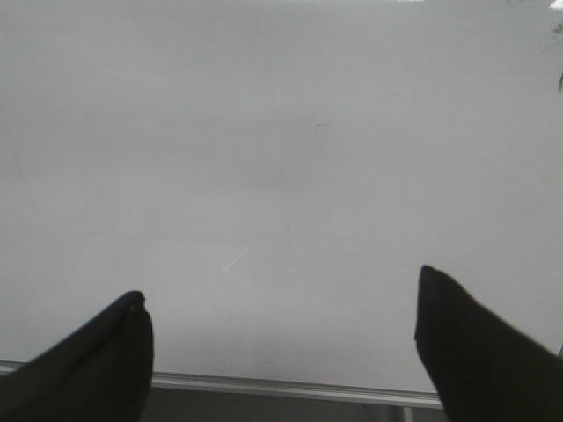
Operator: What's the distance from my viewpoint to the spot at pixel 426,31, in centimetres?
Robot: Its depth is about 28.0 cm.
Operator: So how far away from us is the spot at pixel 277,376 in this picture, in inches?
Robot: About 16.3 in.
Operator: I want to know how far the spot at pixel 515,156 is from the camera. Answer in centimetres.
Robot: Estimated at 31.0 cm.
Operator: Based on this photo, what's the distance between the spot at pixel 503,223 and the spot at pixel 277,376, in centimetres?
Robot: About 24.2 cm apart.
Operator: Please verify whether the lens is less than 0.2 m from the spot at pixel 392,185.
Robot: Nope.
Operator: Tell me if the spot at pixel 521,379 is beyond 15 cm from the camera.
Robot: Nope.
